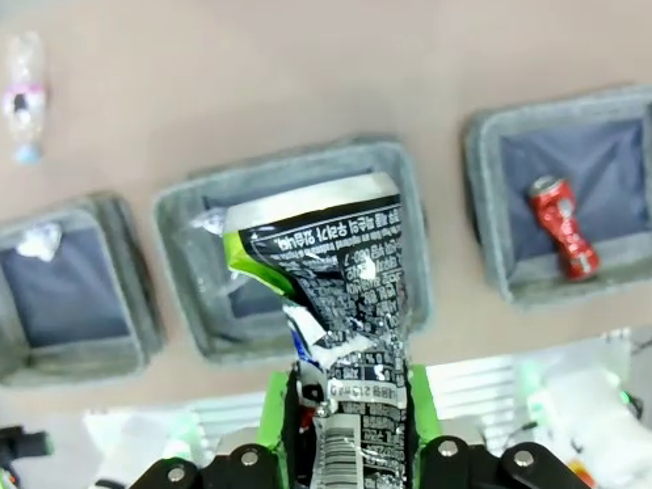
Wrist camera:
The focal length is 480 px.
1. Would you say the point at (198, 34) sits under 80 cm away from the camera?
yes
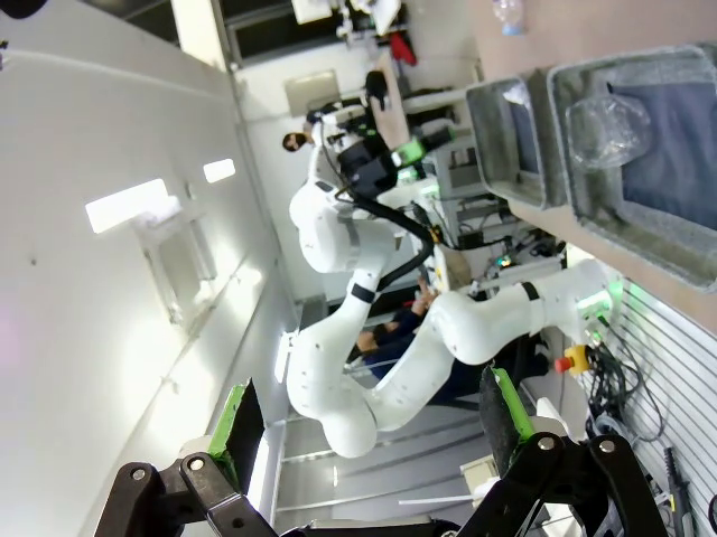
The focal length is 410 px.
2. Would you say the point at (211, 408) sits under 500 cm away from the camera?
yes
